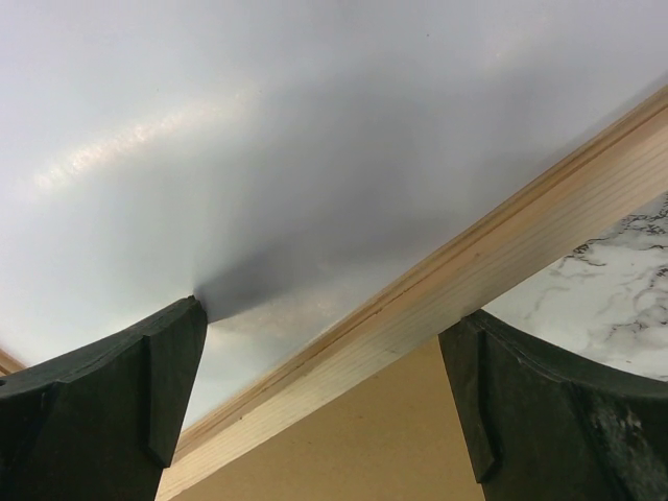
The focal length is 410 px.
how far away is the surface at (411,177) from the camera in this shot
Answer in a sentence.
The depth of the surface at (411,177) is 130 millimetres.
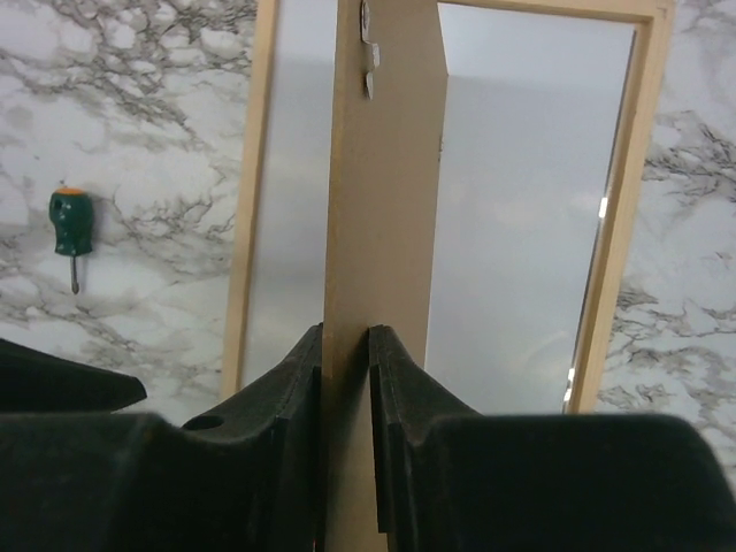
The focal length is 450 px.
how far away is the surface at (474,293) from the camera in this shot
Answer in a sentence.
The depth of the surface at (474,293) is 409 millimetres.
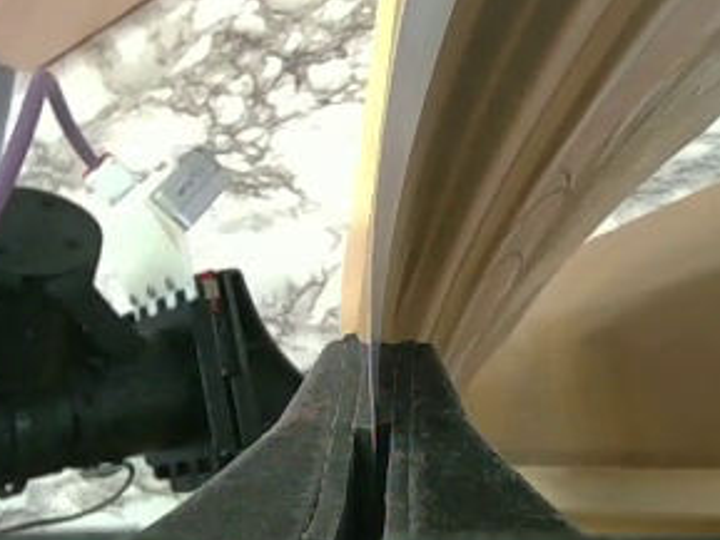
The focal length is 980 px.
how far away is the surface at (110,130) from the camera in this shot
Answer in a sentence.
The depth of the surface at (110,130) is 799 millimetres.
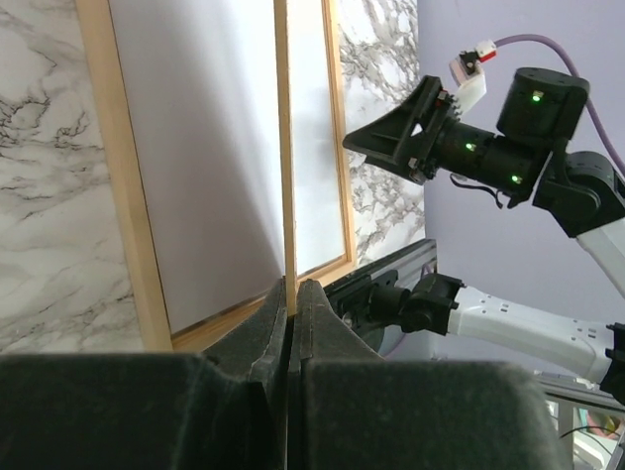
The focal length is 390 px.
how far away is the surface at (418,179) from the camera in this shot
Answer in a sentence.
The depth of the surface at (418,179) is 484 millimetres.
